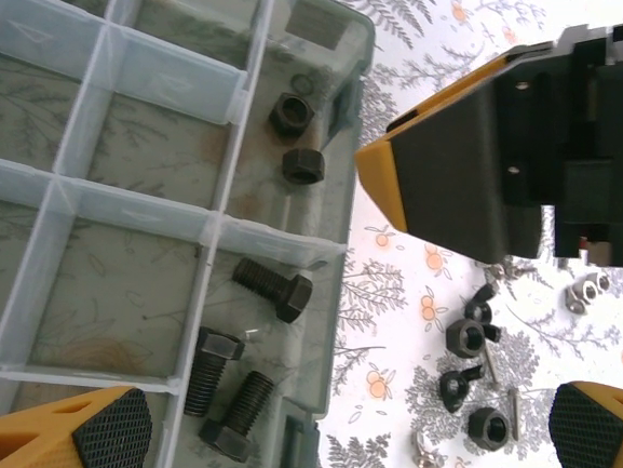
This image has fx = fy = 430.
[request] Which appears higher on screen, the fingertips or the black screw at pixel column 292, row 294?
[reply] The black screw at pixel column 292, row 294 is higher in the picture.
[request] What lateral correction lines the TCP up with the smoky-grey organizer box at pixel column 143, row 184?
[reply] 110 mm to the left, approximately.
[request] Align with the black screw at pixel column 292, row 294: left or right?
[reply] For the black screw at pixel column 292, row 294, it's left.
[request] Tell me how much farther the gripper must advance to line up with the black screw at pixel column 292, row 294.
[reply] I'd say 121 mm.
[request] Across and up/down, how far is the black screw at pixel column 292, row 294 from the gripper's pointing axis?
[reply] It's 29 mm to the left and 46 mm down.
